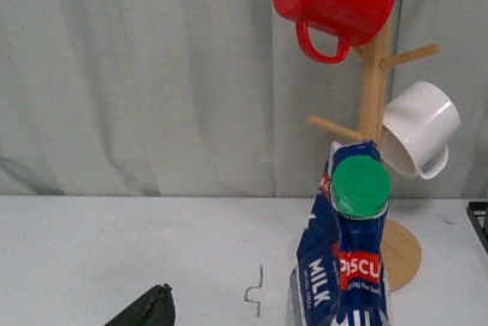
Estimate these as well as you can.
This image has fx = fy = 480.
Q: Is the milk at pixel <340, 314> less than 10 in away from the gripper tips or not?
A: Yep
